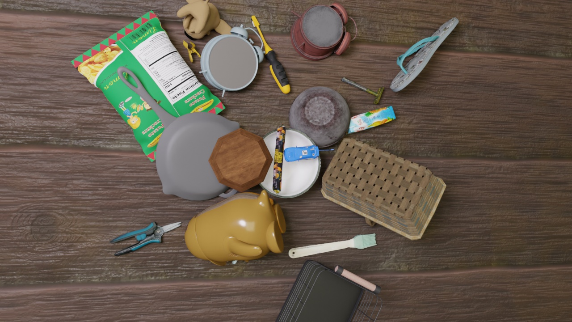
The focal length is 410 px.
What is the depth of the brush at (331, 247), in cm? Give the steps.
Edge pixels: (288, 254), (376, 239)
True size across the view ≈ 21.0 cm
Apparent size = √((376 - 288)² + (254 - 239)²) = 89 px
Depth = focal length · true size / apparent size = 410 · 21.0 / 89 = 96.7 cm
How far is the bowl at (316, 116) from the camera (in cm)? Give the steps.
Edge pixels: (295, 98), (345, 133)
True size across the view ≈ 13.9 cm
Apparent size = √((345 - 295)² + (133 - 98)²) = 61 px
Depth = focal length · true size / apparent size = 410 · 13.9 / 61 = 93.4 cm
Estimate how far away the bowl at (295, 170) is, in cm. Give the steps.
Edge pixels: (289, 128), (289, 198)
True size across the view ≈ 15.7 cm
Apparent size = 198 - 128 = 70 px
Depth = focal length · true size / apparent size = 410 · 15.7 / 70 = 92.0 cm
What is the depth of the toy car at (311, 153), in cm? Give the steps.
Edge pixels: (283, 154), (334, 150)
True size across the view ≈ 10.7 cm
Apparent size = √((334 - 283)² + (154 - 150)²) = 51 px
Depth = focal length · true size / apparent size = 410 · 10.7 / 51 = 86.0 cm
